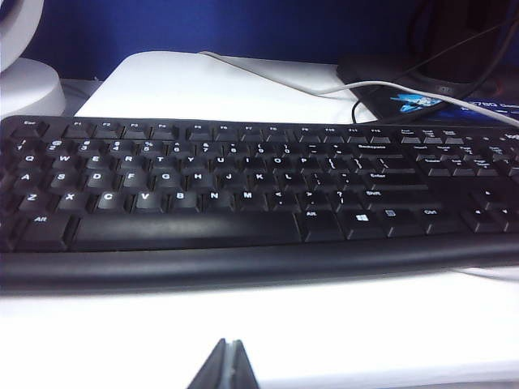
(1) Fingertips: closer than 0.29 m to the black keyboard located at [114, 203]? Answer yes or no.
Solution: Yes.
